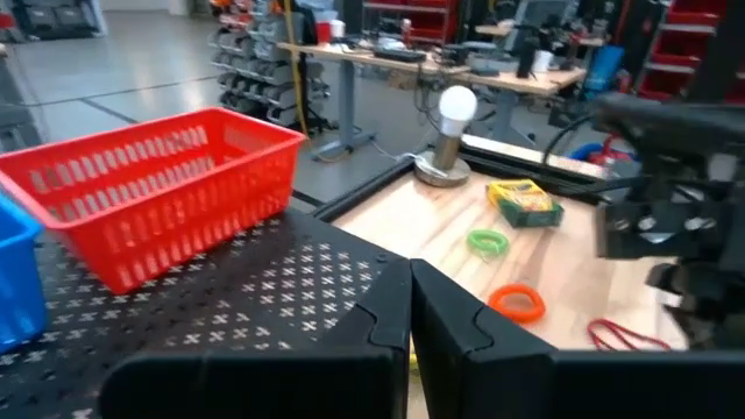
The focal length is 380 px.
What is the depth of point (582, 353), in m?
0.036
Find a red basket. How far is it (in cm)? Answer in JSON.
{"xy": [175, 157], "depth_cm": 30.0}
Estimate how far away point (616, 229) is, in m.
0.201
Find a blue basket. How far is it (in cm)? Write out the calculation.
Location: (21, 297)
Endpoints: (23, 211), (23, 341)
Size in the image = 341 - 211 = 130 px
Actual size: about 6.1 cm
Distance from the camera = focal length * actual size / size in the image = 380 * 6.1 / 130 = 17.8 cm
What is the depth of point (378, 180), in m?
0.621
